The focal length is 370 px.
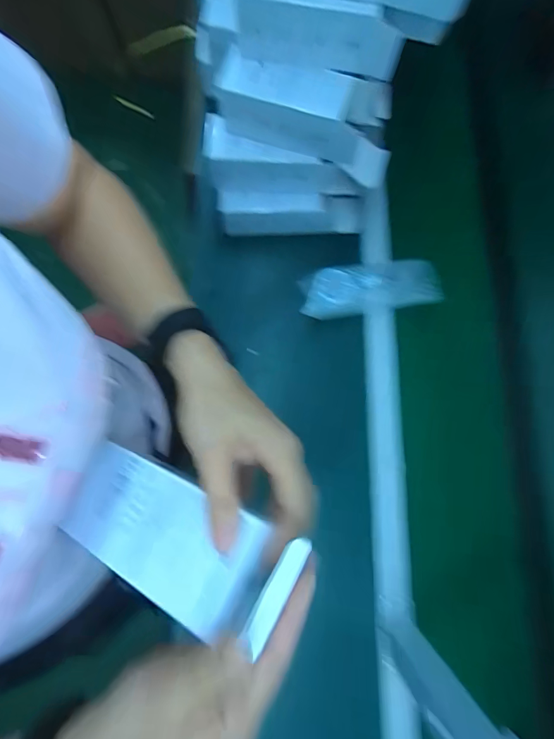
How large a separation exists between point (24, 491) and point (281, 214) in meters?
0.538

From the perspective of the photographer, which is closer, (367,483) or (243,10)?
(243,10)

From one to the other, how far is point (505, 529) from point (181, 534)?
52.8 cm

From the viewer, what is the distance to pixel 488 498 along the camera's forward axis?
0.573 metres

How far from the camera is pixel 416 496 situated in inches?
23.84

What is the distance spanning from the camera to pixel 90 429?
216 mm

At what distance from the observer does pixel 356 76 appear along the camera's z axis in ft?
1.538

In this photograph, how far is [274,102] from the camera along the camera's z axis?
1.518ft

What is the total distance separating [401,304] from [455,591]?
1.431 ft

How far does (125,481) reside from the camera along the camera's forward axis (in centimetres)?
27.8

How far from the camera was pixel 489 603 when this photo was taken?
529 mm

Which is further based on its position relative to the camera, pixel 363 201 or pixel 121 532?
pixel 363 201

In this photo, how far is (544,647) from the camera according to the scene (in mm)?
482

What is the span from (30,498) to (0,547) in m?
0.023

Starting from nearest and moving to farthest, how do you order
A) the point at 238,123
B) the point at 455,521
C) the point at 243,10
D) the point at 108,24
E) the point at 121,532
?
the point at 121,532
the point at 243,10
the point at 238,123
the point at 455,521
the point at 108,24

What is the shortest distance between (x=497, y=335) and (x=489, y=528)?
0.291m

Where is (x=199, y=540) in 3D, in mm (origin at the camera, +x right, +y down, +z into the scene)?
(-49, 109, 236)

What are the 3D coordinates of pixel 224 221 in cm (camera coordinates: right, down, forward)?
(-8.8, -24.6, 62.0)

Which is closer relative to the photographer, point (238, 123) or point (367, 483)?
point (238, 123)

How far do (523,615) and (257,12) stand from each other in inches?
32.11

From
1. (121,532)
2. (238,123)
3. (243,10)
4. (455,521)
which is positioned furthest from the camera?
(455,521)

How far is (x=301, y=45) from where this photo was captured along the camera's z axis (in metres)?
0.442

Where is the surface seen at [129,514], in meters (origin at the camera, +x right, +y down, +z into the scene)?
(-0.105, 0.103, 0.263)
